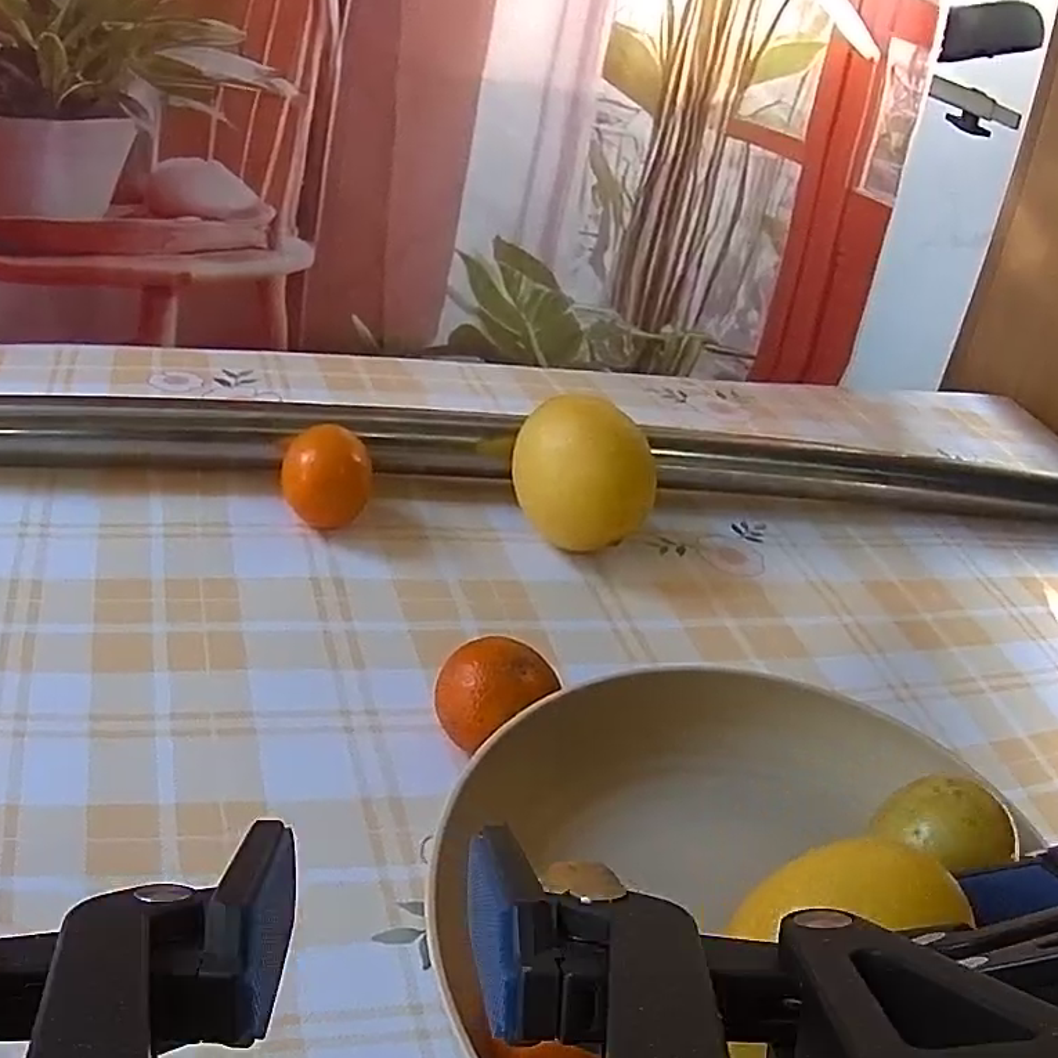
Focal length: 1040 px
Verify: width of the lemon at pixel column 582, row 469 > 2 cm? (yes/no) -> Yes
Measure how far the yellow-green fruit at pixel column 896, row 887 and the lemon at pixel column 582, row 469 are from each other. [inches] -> Best guess: 8.4 in.
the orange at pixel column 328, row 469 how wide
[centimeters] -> Roughly 3.3 cm.
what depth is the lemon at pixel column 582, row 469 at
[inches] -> Maybe 14.8 in.
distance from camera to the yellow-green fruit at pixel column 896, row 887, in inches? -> About 7.8 in.
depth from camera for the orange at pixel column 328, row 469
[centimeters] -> Somewhere near 37.8 cm.
